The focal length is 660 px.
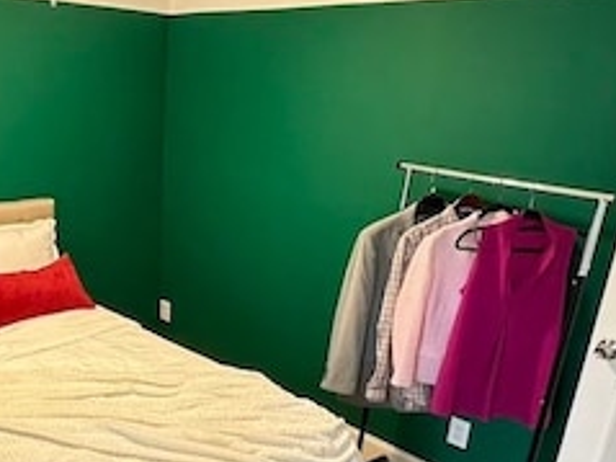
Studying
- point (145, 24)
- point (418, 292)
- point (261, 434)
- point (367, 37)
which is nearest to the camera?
point (261, 434)

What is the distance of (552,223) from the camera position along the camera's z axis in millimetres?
2443

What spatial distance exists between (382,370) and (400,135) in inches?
38.4

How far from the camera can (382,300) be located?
2.50 meters

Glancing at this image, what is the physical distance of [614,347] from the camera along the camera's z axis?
7.77 feet

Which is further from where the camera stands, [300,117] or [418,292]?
[300,117]

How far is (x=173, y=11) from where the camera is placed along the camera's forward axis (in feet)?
11.7

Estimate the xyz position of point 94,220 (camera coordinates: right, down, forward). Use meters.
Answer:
(-1.17, -0.06, 3.42)

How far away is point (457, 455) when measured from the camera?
284cm

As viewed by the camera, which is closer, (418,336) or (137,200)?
(418,336)

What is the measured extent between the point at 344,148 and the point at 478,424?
128cm

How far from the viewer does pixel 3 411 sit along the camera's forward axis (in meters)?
1.76

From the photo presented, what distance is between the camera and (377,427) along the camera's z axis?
3082 mm

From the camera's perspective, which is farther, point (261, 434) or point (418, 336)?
point (418, 336)

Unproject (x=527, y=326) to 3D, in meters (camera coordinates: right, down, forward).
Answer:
(0.69, 0.33, 2.38)

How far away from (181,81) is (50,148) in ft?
2.72

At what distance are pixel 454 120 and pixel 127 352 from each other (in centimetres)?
152

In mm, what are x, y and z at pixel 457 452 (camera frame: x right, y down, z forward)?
(587, 929, 2840)

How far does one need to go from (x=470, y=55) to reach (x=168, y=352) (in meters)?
1.55

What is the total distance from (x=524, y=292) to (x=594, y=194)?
357 millimetres

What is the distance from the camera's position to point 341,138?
3.05 meters

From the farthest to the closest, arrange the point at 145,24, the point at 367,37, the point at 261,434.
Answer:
the point at 145,24 > the point at 367,37 > the point at 261,434

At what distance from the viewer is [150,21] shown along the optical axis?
3.50 meters
